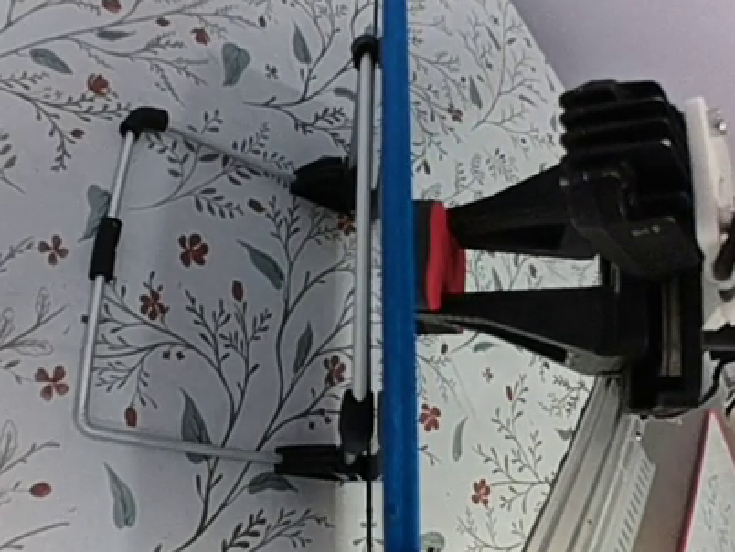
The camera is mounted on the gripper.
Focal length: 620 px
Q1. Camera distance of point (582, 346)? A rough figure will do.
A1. I'd say 186mm.

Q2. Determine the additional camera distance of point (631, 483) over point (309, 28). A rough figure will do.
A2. That's about 113mm.

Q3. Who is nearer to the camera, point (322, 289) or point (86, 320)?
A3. Point (86, 320) is nearer the lens.

